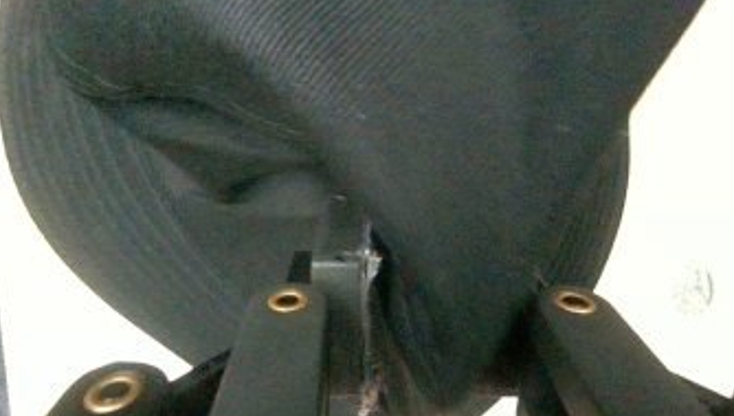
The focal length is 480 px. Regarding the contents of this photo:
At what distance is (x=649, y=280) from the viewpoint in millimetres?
381

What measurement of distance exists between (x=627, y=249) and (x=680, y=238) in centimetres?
4.4

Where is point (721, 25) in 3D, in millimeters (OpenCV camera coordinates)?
(295, -152, 402)

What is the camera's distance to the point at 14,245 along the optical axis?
0.334 m

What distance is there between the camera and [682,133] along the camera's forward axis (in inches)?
15.41

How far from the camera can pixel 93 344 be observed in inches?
13.25

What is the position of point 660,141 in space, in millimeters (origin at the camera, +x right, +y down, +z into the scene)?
(237, -53, 389)

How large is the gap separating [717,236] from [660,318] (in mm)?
81

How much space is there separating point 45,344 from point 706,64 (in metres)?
0.557

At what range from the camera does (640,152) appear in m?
0.388

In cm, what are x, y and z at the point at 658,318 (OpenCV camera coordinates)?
(22.9, 8.7, 38.0)

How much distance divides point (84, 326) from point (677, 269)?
17.85 inches

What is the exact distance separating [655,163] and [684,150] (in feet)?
0.088

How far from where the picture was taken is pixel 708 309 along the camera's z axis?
0.381m

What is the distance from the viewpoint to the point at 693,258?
0.384 m

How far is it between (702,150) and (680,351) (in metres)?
0.161

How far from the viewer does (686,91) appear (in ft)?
1.293

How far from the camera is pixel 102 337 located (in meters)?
0.337
